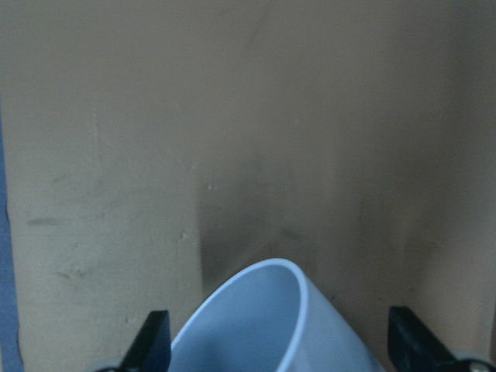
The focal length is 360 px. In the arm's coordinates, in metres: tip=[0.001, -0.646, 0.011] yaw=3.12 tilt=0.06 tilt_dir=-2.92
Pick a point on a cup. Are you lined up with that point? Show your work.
Cup: at (267, 321)
Spot straight below the gripper: (276, 316)
Gap right in the picture ≈ -0.004 m
Gap up in the picture ≈ -0.004 m
Picture right, in the arm's axes = (cos(yaw), sin(yaw)) = (cos(3.12), sin(3.12)) = (-1.000, 0.022)
Picture up, in the arm's axes = (-sin(yaw), cos(yaw)) = (-0.022, -1.000)
Move = gap right × picture right + gap up × picture up = -0.004 × (-1.000, 0.022) + (-0.004) × (-0.022, -1.000) = (0.004, 0.004) m
Target = tip + move = (0.001, -0.646) + (0.004, 0.004) = (0.005, -0.642) m
Distance to move = √(0.004² + 0.004²) = 0.006 m
Lined up (within 0.02 m)? 0.006 < 0.02, so yes
